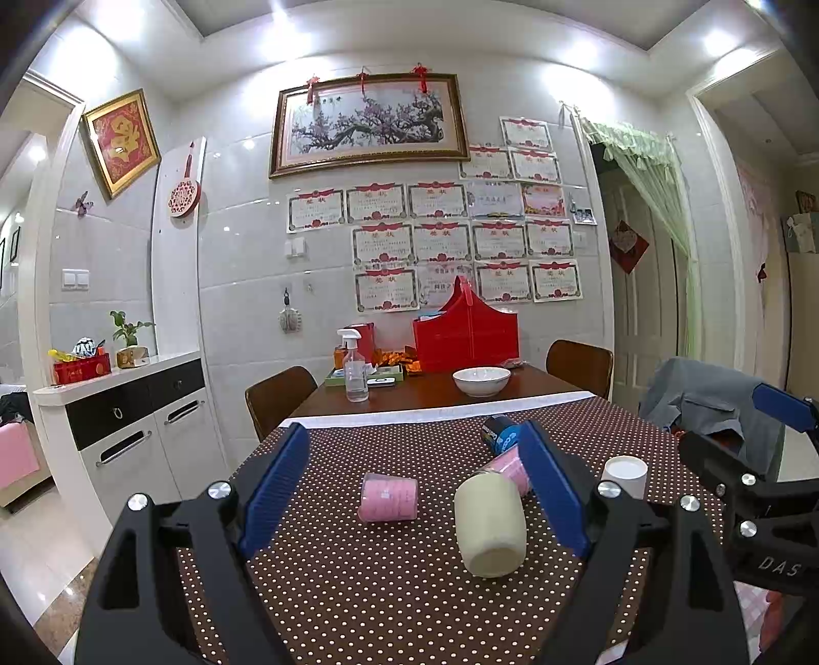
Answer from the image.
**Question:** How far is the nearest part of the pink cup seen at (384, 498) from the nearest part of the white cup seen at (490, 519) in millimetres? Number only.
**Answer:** 56

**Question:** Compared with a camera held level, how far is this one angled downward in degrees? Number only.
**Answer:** 6

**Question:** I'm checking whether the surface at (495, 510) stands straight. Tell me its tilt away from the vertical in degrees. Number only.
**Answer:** 80

